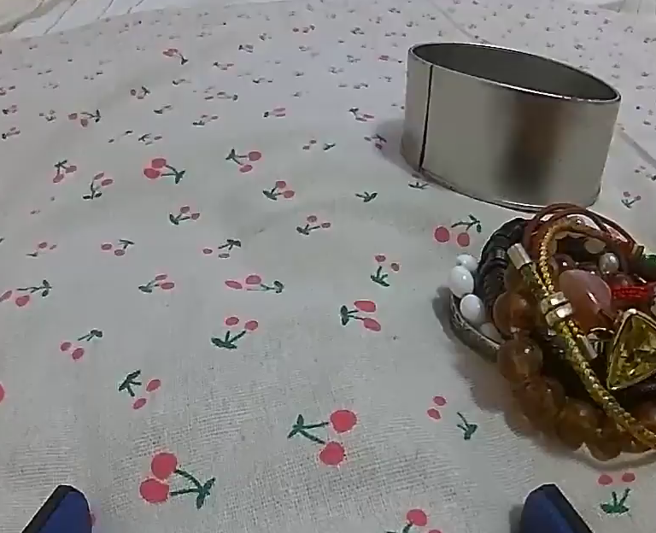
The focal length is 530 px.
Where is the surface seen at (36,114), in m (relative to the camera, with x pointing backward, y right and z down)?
(-0.278, -0.175, -0.099)

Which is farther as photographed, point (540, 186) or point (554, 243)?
point (540, 186)

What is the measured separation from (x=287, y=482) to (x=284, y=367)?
0.109ft

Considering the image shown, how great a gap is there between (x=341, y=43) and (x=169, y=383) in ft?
1.16

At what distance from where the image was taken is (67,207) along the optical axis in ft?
0.68

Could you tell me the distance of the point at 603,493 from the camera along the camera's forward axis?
4.15 inches

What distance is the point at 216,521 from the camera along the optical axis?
97 millimetres

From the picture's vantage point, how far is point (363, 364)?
0.13 m

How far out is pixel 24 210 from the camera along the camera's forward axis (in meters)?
0.21

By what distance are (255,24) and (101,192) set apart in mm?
284

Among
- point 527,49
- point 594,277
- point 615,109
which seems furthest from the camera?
point 527,49

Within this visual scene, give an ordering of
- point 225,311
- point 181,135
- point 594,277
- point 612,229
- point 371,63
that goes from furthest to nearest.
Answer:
1. point 371,63
2. point 181,135
3. point 612,229
4. point 225,311
5. point 594,277

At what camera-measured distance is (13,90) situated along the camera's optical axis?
0.30 metres

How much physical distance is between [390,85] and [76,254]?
8.72 inches

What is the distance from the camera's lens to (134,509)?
0.326 feet

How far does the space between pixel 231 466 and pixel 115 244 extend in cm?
11.4

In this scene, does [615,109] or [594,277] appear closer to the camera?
[594,277]

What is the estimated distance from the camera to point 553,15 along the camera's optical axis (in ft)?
1.69

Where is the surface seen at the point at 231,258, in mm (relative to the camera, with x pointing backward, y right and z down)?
(-184, -34, -3)

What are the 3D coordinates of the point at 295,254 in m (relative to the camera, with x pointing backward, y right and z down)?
(-0.182, -0.011, -0.004)

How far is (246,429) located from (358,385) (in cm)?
3.0

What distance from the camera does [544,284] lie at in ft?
0.41

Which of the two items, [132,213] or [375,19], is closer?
[132,213]
